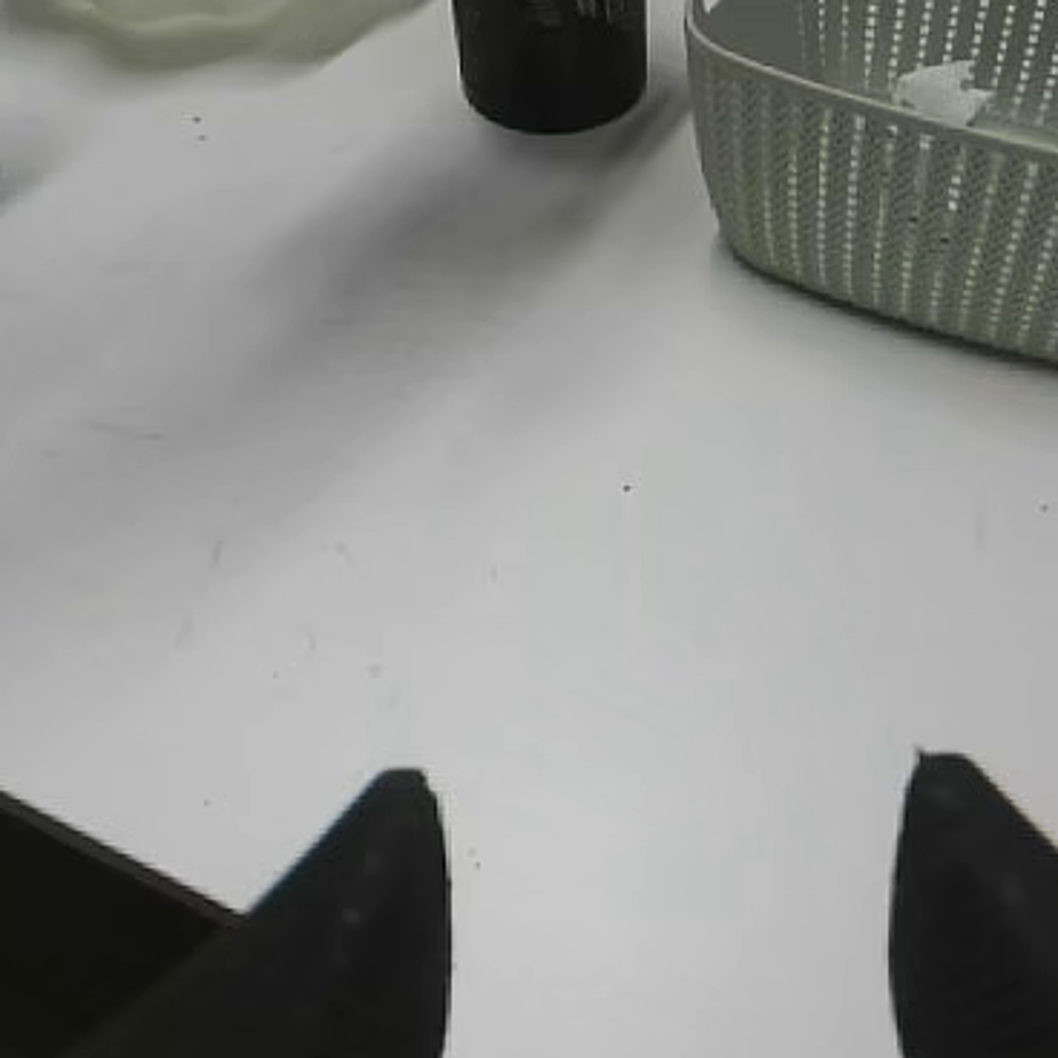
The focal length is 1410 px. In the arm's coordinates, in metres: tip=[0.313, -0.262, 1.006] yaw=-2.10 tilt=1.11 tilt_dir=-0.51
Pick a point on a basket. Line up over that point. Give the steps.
Basket: pixel (1030, 214)
Spot straight below the gripper: below the image
Gap right in the image ≈ 0.107 m
Gap up in the image ≈ 0.299 m
Image right, in the arm's axes = (cos(yaw), sin(yaw)) = (cos(-2.10), sin(-2.10)) = (-0.505, -0.863)
Image up, in the arm's axes = (-sin(yaw), cos(yaw)) = (0.863, -0.505)
Move = gap right × image right + gap up × image up = 0.107 × (-0.505, -0.863) + 0.299 × (0.863, -0.505) = (0.204, -0.243) m
Target = tip + move = (0.313, -0.262) + (0.204, -0.243) = (0.517, -0.505) m
Length of the move = √(0.204² + (-0.243)²) = 0.317 m
Lined up to begin with (within 0.02 m)? 0.317 ≥ 0.02, so no
